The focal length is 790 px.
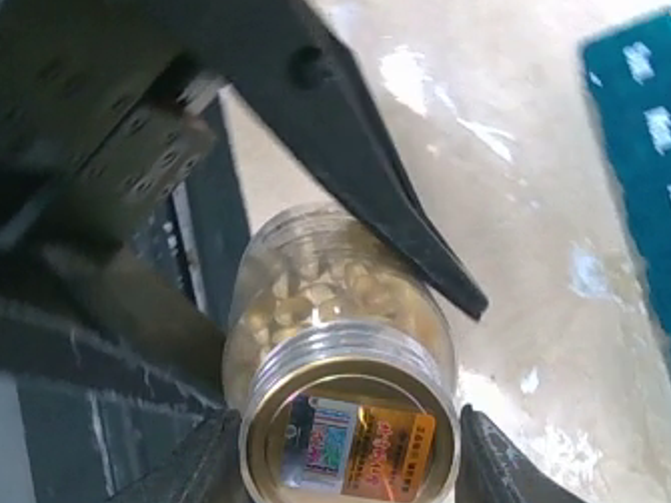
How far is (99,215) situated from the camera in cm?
18.7

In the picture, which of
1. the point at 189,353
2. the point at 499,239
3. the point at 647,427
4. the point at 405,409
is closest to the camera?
the point at 405,409

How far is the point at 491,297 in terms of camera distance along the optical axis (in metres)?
0.323

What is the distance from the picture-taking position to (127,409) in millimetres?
383

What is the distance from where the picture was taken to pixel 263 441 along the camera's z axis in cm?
13.6

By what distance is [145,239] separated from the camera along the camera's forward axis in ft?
1.294

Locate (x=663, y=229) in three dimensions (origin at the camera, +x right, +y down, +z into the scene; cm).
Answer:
(11.6, -0.8, 27.7)

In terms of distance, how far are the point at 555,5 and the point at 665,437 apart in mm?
178

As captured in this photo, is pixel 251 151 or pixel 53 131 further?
pixel 251 151

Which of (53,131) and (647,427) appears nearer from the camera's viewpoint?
(53,131)

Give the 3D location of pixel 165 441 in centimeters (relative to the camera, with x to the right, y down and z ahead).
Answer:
(-8.1, 9.1, 37.3)

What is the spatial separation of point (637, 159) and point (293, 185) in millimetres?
153

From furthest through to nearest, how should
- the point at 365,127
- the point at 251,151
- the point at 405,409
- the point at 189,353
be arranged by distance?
1. the point at 251,151
2. the point at 189,353
3. the point at 365,127
4. the point at 405,409

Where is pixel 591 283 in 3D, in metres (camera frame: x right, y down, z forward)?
(0.101, 0.013, 0.307)

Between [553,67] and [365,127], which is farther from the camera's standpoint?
[553,67]

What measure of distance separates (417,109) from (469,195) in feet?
0.149

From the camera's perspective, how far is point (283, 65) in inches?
5.62

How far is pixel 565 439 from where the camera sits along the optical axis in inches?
11.91

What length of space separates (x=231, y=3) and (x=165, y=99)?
0.050 metres

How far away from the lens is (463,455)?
0.125m

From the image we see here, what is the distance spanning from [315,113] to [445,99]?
20.3 centimetres

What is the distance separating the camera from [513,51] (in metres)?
0.334

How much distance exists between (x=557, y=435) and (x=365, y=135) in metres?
0.192
